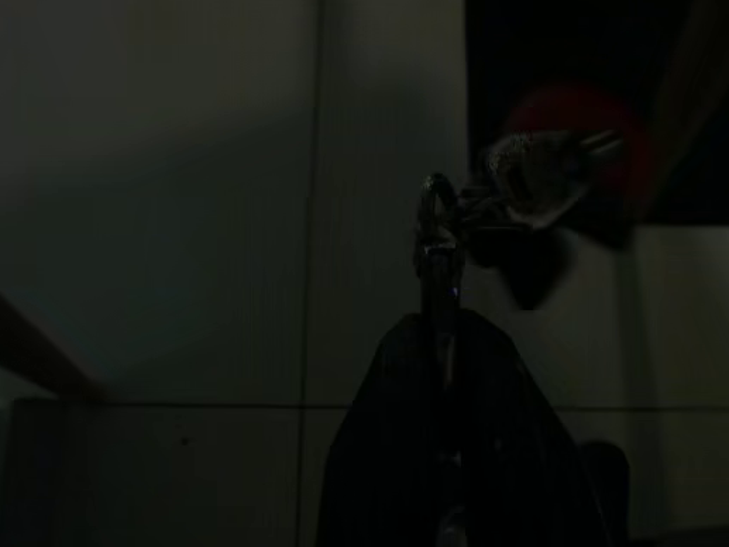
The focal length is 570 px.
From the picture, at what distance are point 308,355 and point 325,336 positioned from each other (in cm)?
3.0

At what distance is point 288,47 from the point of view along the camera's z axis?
768mm

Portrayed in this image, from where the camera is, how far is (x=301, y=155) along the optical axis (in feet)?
2.394

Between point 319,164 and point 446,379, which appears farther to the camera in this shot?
point 319,164

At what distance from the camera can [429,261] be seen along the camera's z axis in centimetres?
10.6

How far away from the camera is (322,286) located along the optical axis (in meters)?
0.689

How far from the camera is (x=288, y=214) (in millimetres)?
711

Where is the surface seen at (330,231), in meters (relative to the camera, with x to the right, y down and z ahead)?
(-0.041, -0.051, 0.704)

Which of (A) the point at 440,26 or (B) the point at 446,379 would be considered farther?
(A) the point at 440,26

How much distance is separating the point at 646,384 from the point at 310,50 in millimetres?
607

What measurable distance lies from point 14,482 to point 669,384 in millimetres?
724

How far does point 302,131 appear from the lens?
0.738 meters

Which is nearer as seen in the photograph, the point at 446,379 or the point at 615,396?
the point at 446,379

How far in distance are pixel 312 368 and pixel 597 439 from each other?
0.341 m

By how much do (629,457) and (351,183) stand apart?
0.467m

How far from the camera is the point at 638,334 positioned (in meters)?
0.662

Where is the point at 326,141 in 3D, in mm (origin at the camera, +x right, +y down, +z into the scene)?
(-48, -170, 734)

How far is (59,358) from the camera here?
1.785ft

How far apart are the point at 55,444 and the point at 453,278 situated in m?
0.677

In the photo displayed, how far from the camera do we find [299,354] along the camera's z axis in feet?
2.202

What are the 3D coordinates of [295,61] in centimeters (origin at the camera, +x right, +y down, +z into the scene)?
(-9.2, -28.6, 76.2)
